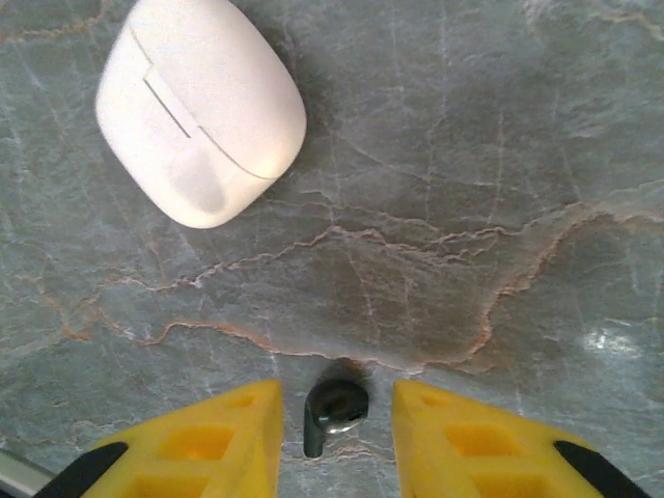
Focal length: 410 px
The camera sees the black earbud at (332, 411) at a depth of 108 mm.
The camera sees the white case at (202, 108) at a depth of 81 mm.
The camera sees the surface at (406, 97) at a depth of 87 mm.
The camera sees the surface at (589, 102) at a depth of 76 mm.
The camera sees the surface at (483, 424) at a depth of 70 mm.
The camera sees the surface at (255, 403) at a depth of 78 mm.
